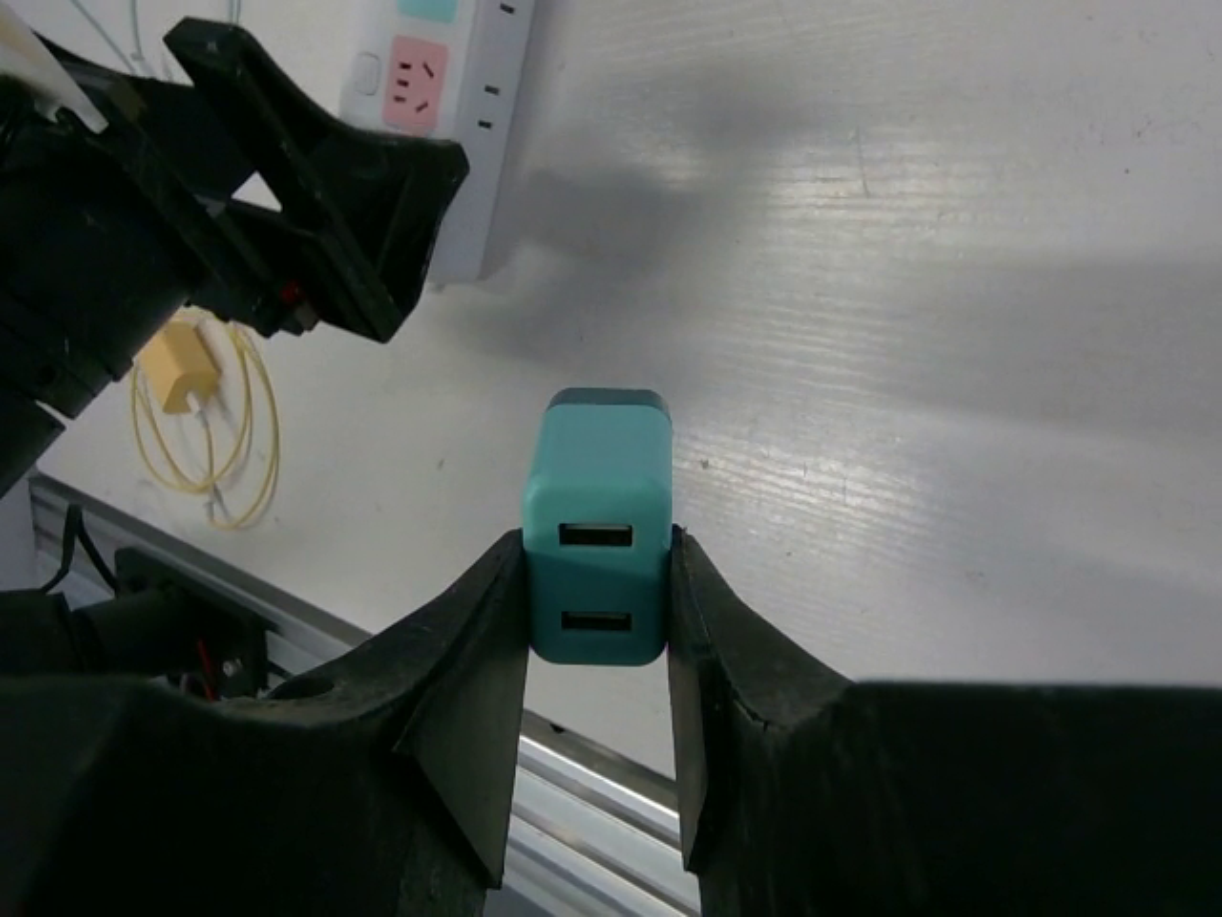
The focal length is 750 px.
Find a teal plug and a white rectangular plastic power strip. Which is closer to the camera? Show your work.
Teal plug: at (596, 501), depth ≈ 12.9 cm
White rectangular plastic power strip: at (434, 71), depth ≈ 28.9 cm
Comparison: 12.9 < 28.9
Closer: teal plug
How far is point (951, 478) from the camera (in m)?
0.232
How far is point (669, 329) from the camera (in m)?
0.282
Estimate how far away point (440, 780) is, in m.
0.070
